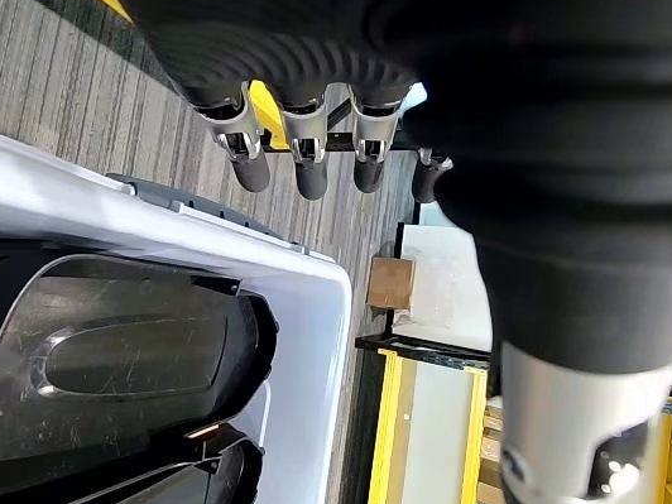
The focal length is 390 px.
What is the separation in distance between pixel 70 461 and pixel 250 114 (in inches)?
9.23

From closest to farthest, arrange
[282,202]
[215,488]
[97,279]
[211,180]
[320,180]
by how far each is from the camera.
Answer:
[320,180] → [97,279] → [215,488] → [211,180] → [282,202]

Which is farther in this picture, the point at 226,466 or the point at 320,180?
the point at 226,466

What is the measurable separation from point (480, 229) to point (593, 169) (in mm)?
17

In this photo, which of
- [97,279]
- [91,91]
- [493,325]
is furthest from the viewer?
[91,91]

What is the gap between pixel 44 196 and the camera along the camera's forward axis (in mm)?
158

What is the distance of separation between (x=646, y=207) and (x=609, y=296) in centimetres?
1.2

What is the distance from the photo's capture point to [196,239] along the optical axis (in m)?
0.24

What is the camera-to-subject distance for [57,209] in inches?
6.45

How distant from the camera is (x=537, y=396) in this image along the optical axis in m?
0.06

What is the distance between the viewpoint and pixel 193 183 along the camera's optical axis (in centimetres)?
83.4

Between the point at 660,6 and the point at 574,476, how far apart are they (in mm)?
66

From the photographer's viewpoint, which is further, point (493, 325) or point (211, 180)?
point (211, 180)

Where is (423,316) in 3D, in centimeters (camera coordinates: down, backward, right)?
(30.3, -183.6, 41.1)

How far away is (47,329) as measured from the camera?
0.709 ft

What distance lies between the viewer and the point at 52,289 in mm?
215

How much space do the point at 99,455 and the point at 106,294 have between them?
10.4cm

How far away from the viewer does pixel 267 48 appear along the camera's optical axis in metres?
0.08

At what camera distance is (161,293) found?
0.29 meters

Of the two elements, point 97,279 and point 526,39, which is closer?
point 526,39

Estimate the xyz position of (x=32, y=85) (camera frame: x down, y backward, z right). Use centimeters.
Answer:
(-23.1, -56.2, -42.3)

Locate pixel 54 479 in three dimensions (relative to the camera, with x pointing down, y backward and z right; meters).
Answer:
(0.130, -0.217, -0.161)
